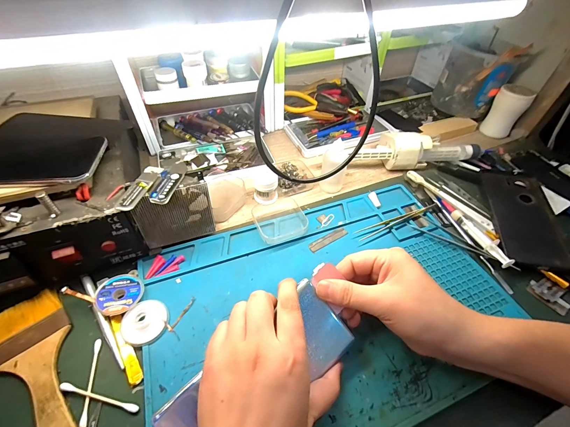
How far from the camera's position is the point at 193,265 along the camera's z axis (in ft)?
1.042

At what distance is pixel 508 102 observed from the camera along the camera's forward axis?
47.9cm

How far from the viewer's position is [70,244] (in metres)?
0.266

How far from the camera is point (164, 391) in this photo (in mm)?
238

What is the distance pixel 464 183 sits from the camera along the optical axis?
1.409 feet

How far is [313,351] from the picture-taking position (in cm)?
24.2

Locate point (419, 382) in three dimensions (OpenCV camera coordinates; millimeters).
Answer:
(121, 152, 248)

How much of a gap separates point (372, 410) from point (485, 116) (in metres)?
0.563

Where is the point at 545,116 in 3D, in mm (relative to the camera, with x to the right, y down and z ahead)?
(456, -170, 483)

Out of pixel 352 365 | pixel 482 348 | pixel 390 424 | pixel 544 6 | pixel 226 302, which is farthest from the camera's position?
pixel 544 6

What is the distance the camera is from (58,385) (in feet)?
0.773

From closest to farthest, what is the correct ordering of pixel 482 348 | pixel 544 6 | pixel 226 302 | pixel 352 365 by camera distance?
1. pixel 482 348
2. pixel 352 365
3. pixel 226 302
4. pixel 544 6

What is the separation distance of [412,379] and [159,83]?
0.484m

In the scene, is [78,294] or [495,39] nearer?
[78,294]

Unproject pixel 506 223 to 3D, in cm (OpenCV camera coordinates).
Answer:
(28.6, 1.2, 35.6)

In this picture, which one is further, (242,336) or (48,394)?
(48,394)

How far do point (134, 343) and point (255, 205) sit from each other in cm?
21.7

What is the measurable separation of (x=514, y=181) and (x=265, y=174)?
0.371m

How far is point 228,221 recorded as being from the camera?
0.373 m

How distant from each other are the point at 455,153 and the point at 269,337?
0.418m

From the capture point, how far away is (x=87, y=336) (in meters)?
0.266

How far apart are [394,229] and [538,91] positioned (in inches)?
15.57

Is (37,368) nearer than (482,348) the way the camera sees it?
No
